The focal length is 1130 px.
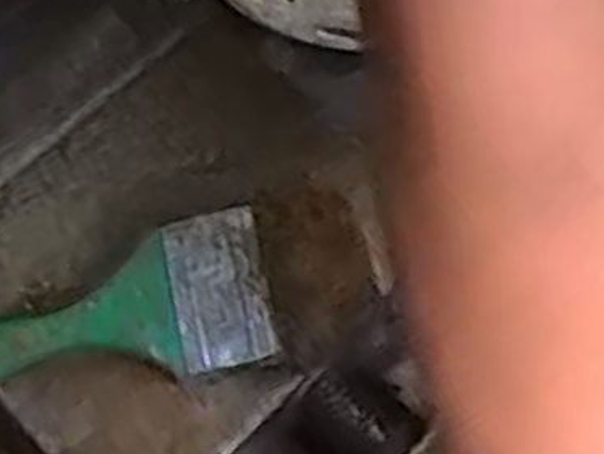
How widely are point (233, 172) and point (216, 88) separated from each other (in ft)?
0.171

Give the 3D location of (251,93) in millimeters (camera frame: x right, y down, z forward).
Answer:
(-23, -62, 521)

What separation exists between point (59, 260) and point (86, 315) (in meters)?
0.048

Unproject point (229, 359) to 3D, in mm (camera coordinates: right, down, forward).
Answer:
(-27, 49, 435)

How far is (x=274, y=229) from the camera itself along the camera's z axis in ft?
1.417

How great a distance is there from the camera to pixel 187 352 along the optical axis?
43.8 cm

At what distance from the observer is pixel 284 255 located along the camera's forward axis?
43.0 centimetres

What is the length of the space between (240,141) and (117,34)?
0.142 metres

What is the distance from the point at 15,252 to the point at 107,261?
41mm

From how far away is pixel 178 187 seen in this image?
0.490m

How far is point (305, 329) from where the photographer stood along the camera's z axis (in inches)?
16.84

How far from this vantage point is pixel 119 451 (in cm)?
44.0

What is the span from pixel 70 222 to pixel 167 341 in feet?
0.259

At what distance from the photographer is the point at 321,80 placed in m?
0.655

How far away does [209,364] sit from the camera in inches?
17.20

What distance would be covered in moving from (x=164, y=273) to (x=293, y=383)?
6.5 cm

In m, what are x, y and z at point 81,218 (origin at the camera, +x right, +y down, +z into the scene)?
(-0.092, -0.005, 0.489)

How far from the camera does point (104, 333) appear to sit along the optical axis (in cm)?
44.4
